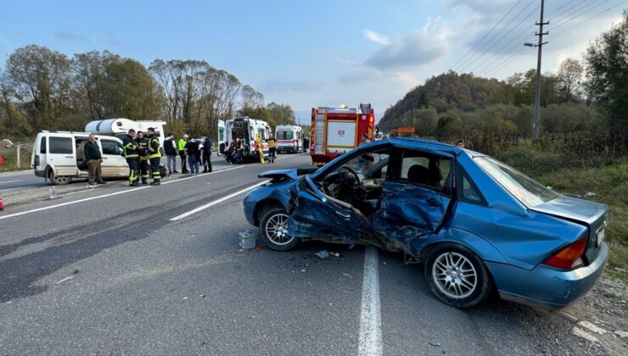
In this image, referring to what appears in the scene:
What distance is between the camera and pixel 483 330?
9.71ft

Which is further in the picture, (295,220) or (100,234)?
(100,234)

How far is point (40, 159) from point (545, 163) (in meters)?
17.8

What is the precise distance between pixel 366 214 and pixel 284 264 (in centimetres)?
122

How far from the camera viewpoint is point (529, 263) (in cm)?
283

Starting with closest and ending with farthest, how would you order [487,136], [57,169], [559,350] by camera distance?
1. [559,350]
2. [57,169]
3. [487,136]

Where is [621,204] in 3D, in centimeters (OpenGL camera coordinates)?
(659, -57, -735)

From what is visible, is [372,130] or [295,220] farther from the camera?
[372,130]

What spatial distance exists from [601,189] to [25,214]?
13515 mm

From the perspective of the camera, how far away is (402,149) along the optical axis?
13.1 feet

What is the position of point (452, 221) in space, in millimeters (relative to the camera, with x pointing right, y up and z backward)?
(1352, -426, -3342)

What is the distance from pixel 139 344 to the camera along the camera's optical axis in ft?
8.68

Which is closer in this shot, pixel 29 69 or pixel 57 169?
pixel 57 169

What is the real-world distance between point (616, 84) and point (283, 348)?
1967 cm

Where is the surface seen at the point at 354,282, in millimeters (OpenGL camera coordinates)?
(447, -1163, -3805)

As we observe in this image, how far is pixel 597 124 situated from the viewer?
17.7m

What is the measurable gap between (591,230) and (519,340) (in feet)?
3.54

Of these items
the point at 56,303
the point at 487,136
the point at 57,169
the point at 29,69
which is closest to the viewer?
the point at 56,303

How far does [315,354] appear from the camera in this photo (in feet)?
8.38

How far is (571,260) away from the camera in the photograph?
8.92ft

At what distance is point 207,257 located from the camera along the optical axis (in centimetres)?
456

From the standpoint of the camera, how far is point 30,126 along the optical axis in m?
40.3

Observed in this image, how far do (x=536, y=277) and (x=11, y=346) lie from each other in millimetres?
4157
